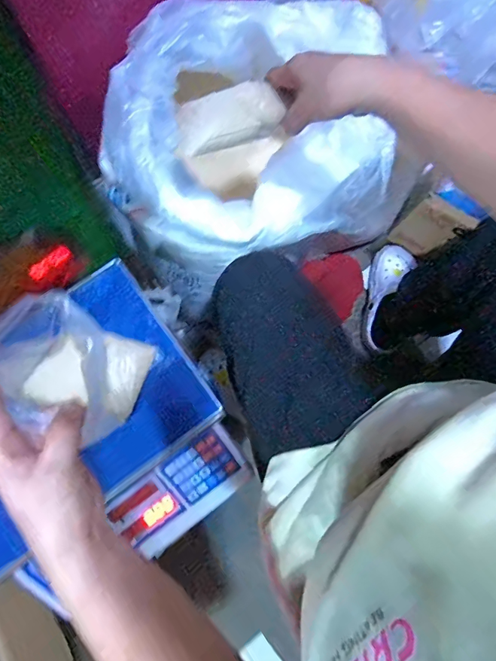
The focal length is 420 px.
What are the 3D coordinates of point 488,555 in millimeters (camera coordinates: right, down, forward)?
(117, 109, 217)

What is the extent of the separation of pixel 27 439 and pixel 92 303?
198 millimetres

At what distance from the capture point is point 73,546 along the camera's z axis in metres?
0.289

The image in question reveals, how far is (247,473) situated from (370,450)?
0.649ft

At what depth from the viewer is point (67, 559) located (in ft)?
0.940

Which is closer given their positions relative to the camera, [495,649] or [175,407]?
[495,649]

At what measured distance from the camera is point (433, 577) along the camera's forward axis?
0.718 feet

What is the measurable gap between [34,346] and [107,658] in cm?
24.7

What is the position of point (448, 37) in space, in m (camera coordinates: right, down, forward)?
(0.283, -0.416, 0.600)

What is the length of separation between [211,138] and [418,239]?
2.031 feet

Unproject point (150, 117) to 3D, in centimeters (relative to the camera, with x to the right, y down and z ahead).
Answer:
(-12.3, -26.8, 51.7)

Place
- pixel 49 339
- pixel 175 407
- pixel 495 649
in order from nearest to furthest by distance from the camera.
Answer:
1. pixel 495 649
2. pixel 49 339
3. pixel 175 407

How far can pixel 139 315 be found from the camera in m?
0.493

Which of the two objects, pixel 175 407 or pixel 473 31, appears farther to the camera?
pixel 473 31

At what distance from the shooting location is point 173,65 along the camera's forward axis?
20.50 inches

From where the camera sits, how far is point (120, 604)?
30.3 cm

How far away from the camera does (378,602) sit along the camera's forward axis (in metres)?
0.222

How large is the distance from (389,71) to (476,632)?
37.4 cm

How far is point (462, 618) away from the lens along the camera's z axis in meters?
0.204

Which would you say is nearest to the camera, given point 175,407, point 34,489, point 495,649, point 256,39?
point 495,649

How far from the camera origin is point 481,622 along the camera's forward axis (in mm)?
201

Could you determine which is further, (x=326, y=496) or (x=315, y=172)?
(x=315, y=172)

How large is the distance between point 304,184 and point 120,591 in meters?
0.476
